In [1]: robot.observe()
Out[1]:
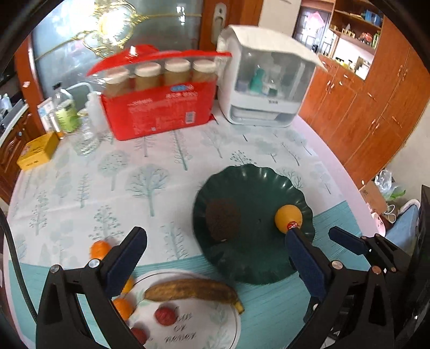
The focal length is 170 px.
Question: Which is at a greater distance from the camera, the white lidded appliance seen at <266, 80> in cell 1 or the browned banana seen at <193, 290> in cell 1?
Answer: The white lidded appliance

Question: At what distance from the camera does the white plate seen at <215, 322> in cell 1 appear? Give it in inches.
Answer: 7.6 in

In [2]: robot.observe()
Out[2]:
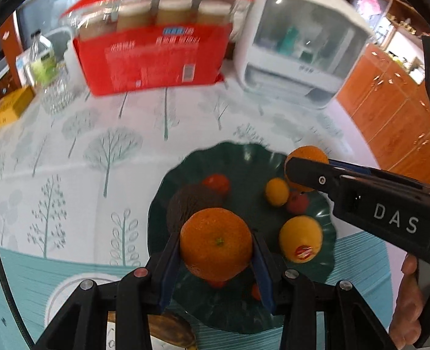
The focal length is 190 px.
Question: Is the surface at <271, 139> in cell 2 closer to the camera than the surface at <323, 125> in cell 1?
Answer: Yep

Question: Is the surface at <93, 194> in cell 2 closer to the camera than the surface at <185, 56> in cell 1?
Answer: Yep

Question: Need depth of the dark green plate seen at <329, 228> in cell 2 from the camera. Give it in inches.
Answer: 8.5 in

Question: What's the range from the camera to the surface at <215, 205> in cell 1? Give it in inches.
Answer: 10.1 in

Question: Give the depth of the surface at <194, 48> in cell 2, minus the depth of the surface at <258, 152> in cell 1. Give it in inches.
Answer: -5.6 in

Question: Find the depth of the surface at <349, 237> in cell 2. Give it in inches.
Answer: 9.4 in

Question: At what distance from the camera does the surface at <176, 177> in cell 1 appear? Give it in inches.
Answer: 13.6 in

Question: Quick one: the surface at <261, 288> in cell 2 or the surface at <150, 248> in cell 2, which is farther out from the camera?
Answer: The surface at <150, 248> in cell 2

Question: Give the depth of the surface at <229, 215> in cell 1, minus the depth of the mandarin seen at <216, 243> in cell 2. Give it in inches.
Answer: 6.1 in

